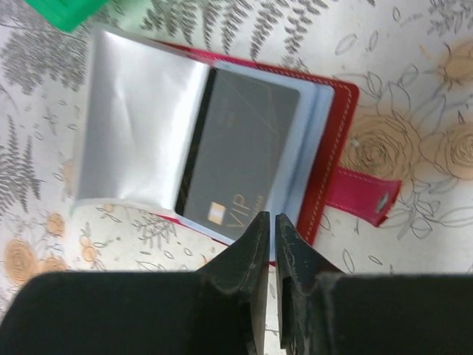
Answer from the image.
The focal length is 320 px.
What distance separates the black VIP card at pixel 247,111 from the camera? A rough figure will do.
17 centimetres

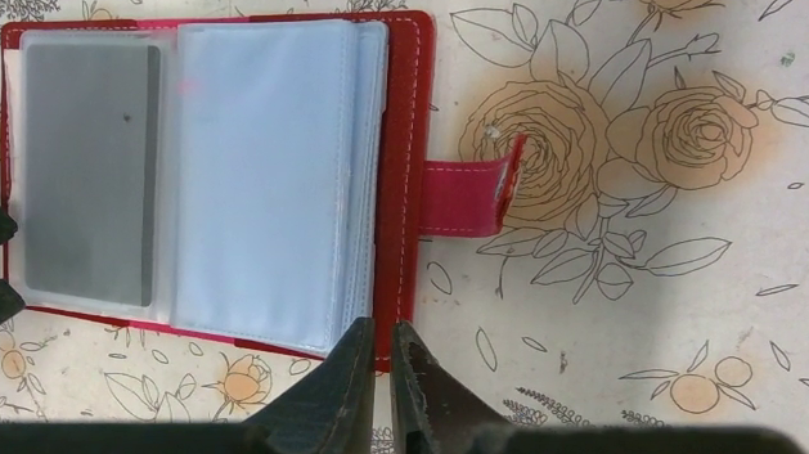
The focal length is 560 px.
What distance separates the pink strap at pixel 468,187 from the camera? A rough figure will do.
16 centimetres

